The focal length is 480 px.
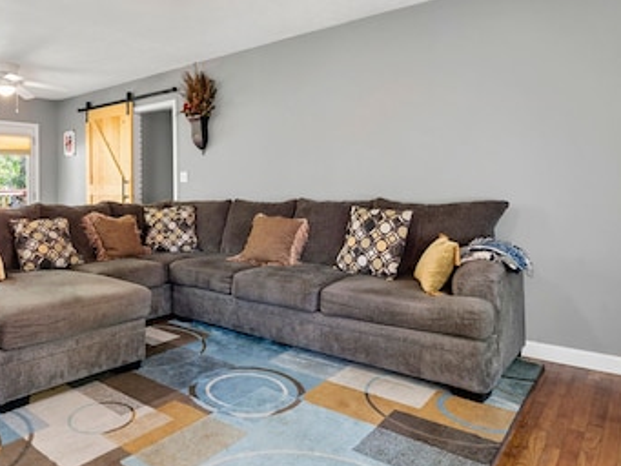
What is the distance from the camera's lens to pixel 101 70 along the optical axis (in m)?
5.28

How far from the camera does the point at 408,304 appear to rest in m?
3.03

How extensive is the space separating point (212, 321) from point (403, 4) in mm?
2939

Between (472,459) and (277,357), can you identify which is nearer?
(472,459)

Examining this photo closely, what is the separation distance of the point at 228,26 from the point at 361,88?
1295mm

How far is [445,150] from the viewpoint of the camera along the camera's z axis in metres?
3.92

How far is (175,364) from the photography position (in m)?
3.09

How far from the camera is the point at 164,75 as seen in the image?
555 centimetres

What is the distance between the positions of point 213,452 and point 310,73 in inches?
135

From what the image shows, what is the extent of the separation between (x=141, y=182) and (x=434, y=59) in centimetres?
401

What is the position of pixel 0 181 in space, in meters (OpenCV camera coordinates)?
(-4.53, -0.74, 6.30)

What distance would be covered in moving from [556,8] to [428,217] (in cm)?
159

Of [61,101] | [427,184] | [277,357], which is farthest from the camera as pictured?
[61,101]

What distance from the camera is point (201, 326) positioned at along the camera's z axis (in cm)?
398

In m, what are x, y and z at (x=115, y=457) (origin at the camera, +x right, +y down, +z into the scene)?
(-0.84, 0.95, 2.02)

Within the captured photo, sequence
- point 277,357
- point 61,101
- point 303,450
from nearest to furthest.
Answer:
point 303,450 → point 277,357 → point 61,101

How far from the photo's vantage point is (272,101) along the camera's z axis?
4.77 metres

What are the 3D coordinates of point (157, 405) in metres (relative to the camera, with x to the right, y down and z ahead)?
(-0.82, 0.90, 2.53)

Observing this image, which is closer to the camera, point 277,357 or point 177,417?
point 177,417

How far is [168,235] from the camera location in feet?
15.1

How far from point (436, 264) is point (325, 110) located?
76.6 inches

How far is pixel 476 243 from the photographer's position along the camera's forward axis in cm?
338

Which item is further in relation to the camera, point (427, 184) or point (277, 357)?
point (427, 184)
